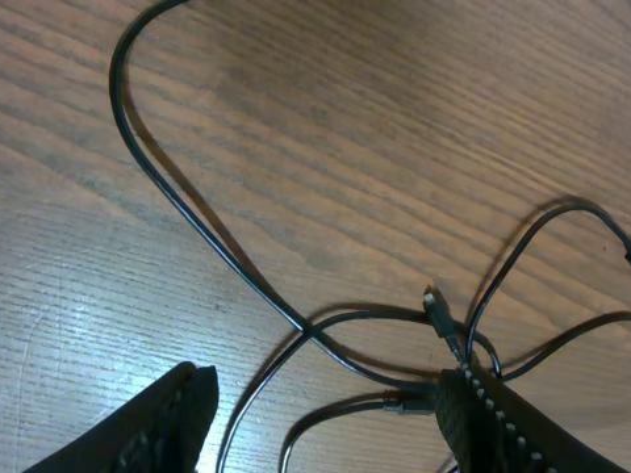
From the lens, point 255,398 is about 23.8 centimeters away.
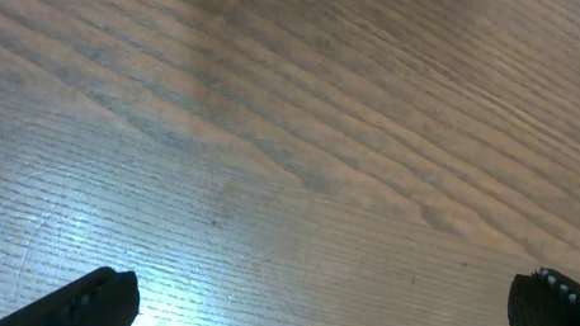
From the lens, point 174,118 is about 21.4 centimeters away.
